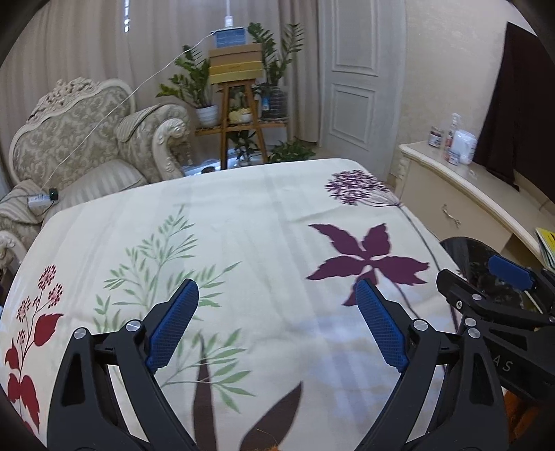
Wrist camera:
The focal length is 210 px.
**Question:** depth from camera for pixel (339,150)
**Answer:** 1962 millimeters

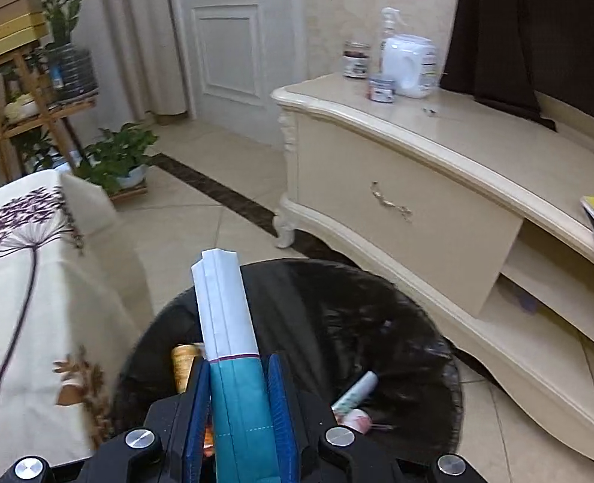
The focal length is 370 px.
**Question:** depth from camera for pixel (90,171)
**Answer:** 1221 millimeters

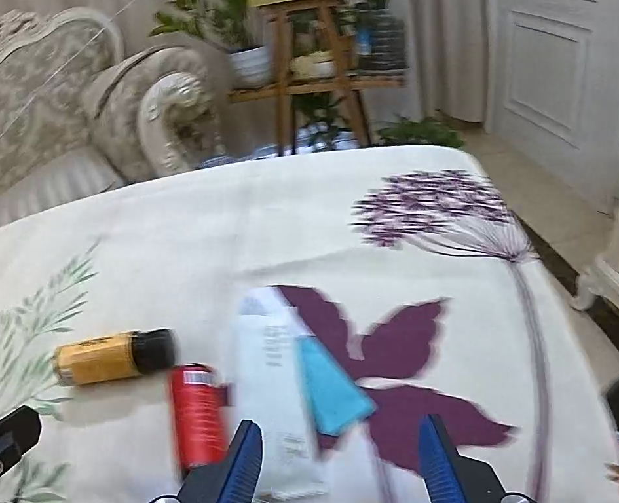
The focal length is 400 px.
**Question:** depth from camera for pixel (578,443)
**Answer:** 124 millimeters

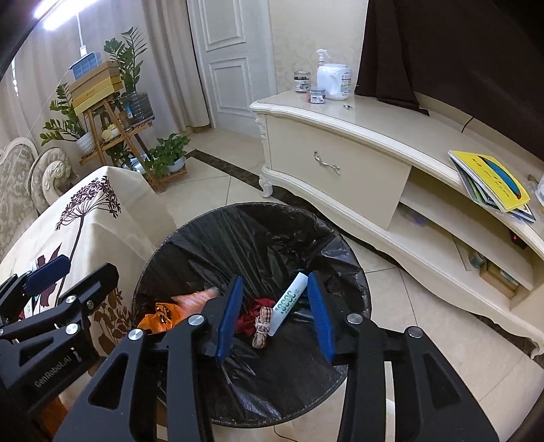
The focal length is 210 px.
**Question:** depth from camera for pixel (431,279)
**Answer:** 603 millimeters

